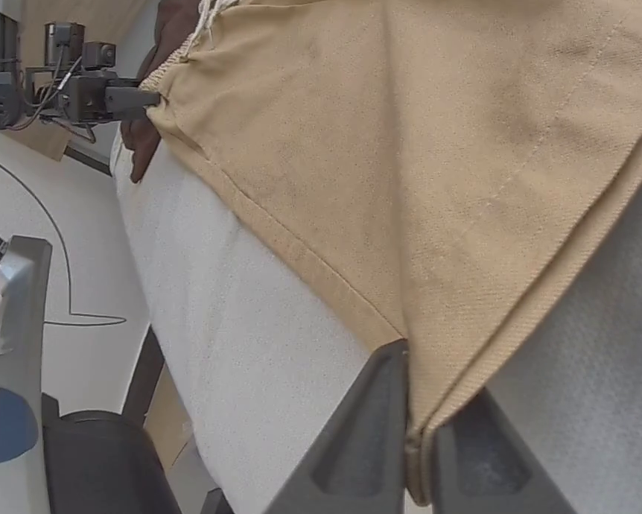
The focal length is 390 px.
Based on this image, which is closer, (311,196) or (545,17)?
(545,17)

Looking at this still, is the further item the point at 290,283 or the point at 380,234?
the point at 290,283

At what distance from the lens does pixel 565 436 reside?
8.3cm

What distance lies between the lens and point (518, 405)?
0.095m

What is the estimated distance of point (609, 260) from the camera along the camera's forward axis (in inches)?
3.13

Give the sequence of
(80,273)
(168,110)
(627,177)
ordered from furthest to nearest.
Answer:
1. (80,273)
2. (168,110)
3. (627,177)

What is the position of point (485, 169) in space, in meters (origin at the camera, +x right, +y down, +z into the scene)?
(0.045, -0.023, 0.099)

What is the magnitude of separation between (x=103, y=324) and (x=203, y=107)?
1.077 metres

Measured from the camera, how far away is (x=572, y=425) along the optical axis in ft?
0.271

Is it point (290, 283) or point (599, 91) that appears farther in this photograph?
point (290, 283)

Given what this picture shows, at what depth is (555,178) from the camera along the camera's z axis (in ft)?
0.269

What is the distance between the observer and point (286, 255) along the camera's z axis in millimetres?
186

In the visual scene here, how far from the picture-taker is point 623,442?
0.235ft

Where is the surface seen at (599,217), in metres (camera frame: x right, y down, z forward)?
(0.063, -0.006, 0.074)

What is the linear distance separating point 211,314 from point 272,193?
0.093 meters

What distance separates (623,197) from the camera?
0.070 metres

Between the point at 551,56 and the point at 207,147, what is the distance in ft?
0.758

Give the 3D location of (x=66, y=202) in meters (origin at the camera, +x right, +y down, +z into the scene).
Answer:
(-0.664, -0.103, 0.949)

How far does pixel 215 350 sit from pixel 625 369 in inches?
8.14

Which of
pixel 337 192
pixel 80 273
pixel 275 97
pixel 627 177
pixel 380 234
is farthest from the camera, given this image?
pixel 80 273

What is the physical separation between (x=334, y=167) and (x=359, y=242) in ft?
0.131

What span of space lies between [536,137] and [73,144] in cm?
110.0

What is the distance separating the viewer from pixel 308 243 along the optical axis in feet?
0.563
